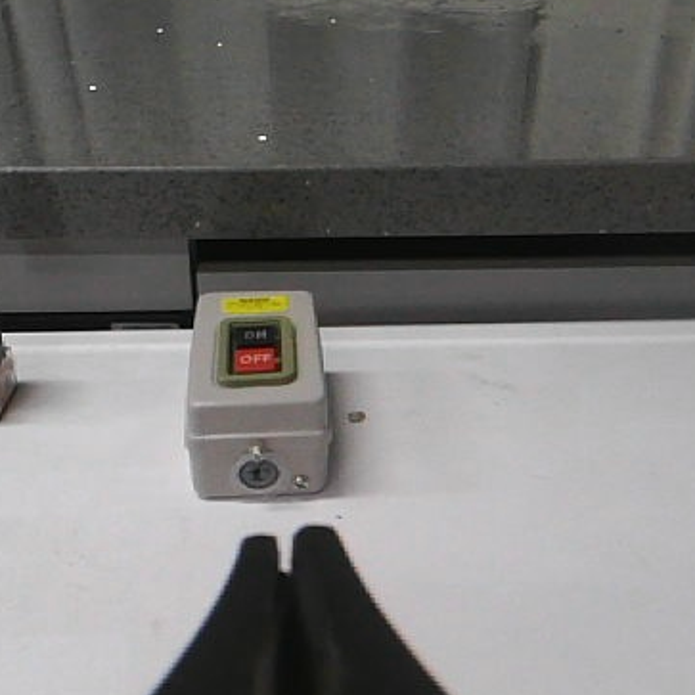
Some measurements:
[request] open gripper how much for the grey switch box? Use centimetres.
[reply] 6
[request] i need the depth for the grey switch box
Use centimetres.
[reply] 38
